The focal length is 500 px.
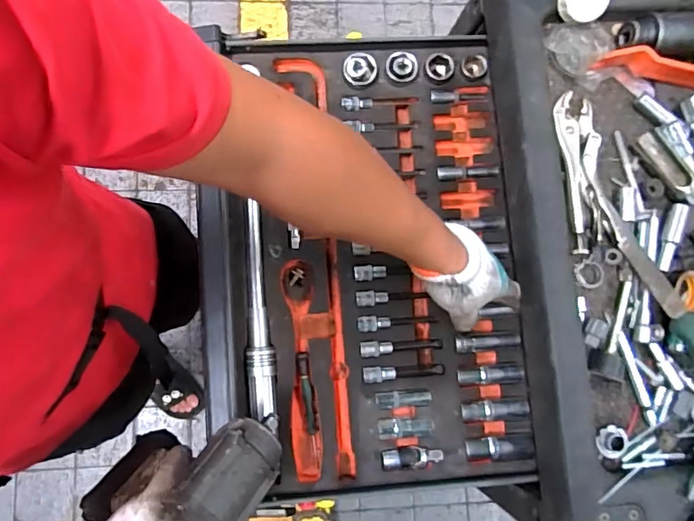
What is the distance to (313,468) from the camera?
58.4 cm

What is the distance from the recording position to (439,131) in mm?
638

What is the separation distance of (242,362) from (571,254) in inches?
14.77

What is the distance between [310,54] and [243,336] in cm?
36.3

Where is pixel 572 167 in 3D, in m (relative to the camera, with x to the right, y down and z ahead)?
(0.241, -0.100, 0.557)

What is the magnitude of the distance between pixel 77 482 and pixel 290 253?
44.15 inches

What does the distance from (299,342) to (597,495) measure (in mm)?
342

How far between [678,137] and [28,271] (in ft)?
2.07

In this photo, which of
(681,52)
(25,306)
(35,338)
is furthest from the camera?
(681,52)

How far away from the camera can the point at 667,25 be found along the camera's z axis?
22.17 inches

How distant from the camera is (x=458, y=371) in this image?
61.0 cm

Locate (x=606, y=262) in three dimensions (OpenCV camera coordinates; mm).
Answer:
(280, 2, 564)

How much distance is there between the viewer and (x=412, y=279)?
0.63 metres

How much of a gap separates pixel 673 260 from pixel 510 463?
0.949 ft

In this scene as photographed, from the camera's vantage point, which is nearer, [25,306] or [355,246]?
[25,306]

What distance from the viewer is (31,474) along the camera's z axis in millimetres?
1264

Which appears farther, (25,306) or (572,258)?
(572,258)

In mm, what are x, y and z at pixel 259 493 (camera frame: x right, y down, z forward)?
(-78, 206, 437)

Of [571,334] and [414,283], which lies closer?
[571,334]

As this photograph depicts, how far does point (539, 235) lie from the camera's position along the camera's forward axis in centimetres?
53.9

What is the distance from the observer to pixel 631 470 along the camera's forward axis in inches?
20.96

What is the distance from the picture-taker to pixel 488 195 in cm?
64.5

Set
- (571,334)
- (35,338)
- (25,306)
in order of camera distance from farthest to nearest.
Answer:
(571,334) > (35,338) > (25,306)
